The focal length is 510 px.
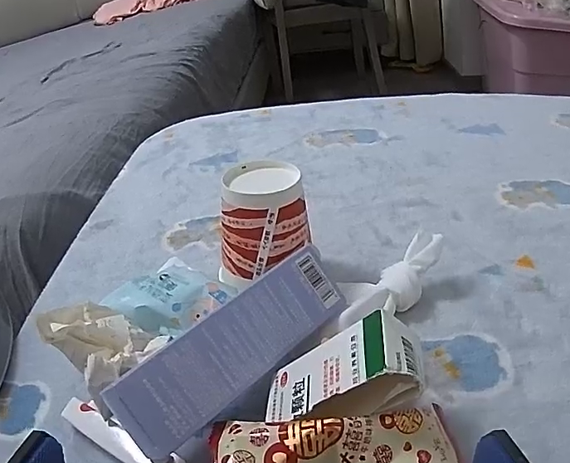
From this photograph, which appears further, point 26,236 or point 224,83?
point 224,83

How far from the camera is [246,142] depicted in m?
0.60

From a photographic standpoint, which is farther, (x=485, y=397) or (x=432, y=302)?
(x=432, y=302)

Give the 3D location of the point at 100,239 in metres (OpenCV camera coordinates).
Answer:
(-0.177, 0.004, 0.472)

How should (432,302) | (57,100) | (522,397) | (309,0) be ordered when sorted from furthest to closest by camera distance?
(309,0) → (57,100) → (432,302) → (522,397)

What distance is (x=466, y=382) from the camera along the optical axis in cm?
27.4

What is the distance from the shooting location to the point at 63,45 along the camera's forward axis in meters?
1.67

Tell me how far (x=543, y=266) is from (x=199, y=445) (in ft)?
0.90

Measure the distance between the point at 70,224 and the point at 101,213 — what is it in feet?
0.17

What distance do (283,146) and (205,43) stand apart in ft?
2.40

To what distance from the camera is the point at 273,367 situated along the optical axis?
271mm

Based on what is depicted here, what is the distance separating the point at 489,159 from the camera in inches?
19.38

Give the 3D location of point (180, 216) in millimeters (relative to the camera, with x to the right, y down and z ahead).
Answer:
(-100, -16, 483)

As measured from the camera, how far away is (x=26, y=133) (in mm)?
701

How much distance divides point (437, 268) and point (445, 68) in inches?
77.05

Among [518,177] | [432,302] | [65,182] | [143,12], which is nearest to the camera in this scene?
[432,302]

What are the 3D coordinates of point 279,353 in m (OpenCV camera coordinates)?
(-0.003, 0.067, 0.275)

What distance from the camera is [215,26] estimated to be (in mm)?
1318

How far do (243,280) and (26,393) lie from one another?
0.581 feet

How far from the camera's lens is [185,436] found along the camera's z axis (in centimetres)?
22.8

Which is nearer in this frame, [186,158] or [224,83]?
[186,158]

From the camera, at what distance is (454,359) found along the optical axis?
28.9 centimetres

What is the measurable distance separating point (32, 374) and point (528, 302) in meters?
0.36
